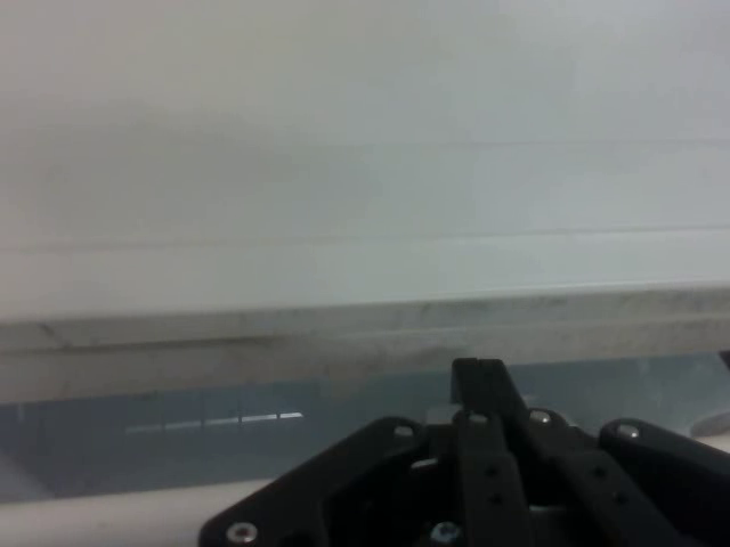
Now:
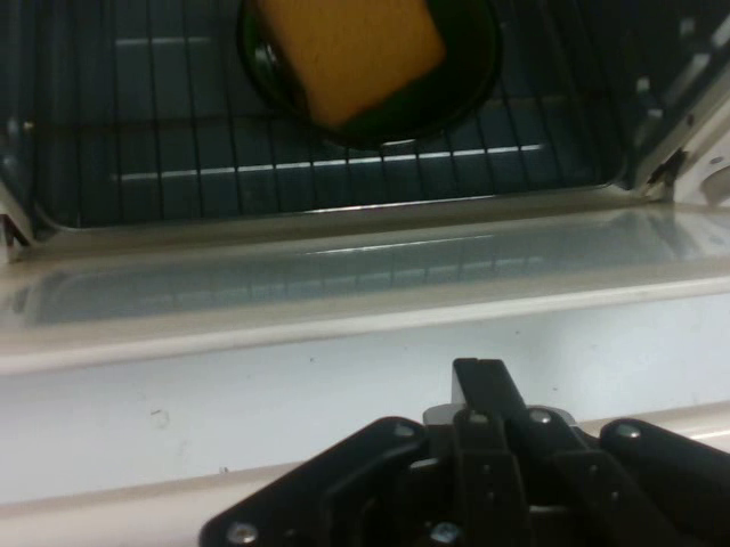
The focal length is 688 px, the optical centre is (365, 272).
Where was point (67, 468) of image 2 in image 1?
out of view
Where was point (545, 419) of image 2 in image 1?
on the gripper
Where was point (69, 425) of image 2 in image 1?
out of view
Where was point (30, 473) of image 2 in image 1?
out of view
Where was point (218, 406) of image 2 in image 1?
out of view
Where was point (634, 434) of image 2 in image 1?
on the gripper
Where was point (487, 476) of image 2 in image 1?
on the gripper
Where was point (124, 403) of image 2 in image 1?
out of view
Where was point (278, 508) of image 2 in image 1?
on the gripper
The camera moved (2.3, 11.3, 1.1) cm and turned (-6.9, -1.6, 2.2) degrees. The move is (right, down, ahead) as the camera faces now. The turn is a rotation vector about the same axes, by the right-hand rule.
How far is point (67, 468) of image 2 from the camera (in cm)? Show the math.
Match in image 1: out of view, so can't triangulate
Depth ≈ 40.2 cm
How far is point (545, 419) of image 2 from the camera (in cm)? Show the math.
Match in image 1: it moves with the camera, so can't triangulate
Depth ≈ 13.9 cm
